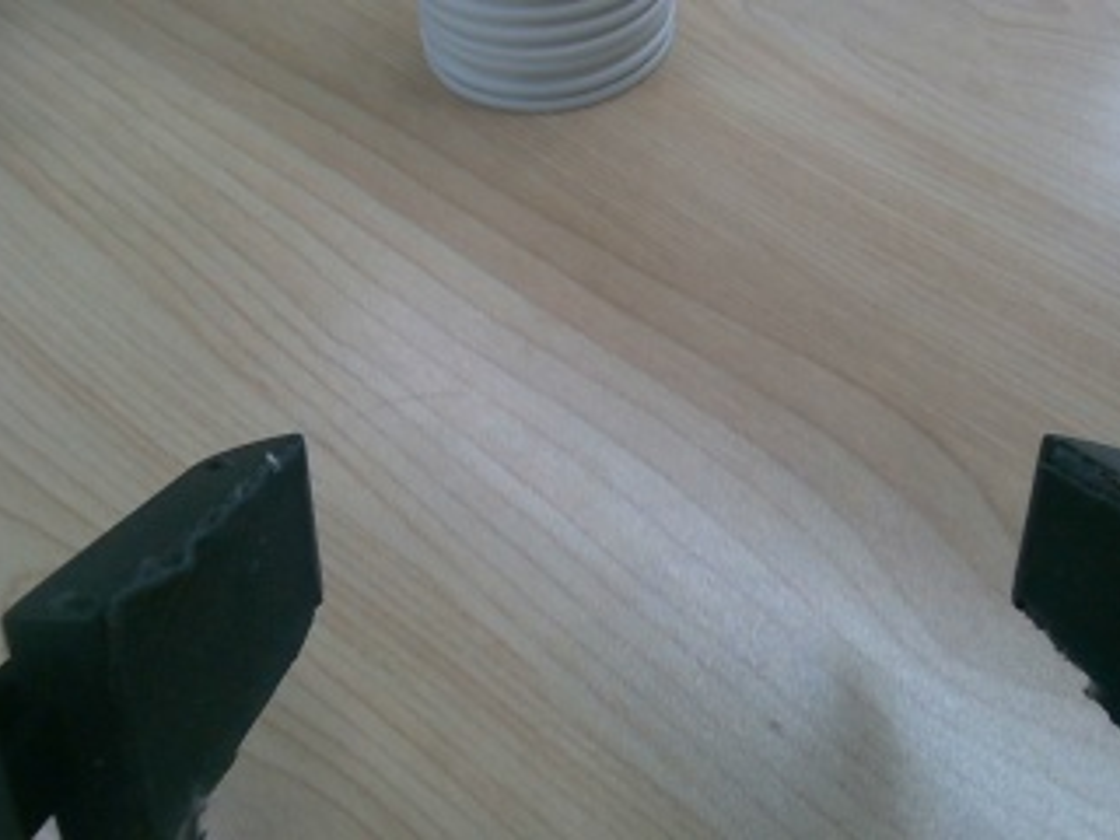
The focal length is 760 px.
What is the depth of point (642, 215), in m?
0.185
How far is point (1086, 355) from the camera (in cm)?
16.0
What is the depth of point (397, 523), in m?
0.148
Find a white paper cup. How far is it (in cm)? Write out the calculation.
Position in the image: (523, 54)
Endpoints: (428, 56), (663, 56)
Apparent size = 663 - 428 = 235 px
True size ≈ 6.4 cm
Depth = focal length · true size / apparent size = 760 · 6.4 / 235 = 20.7 cm
